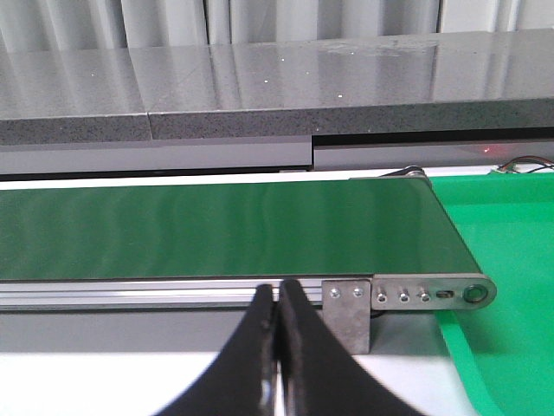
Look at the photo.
Find: distance between gripper tips and the metal bracket seen at x=344, y=298.
Options: 1.8 inches | 15.4 inches | 7.6 inches | 3.7 inches
7.6 inches
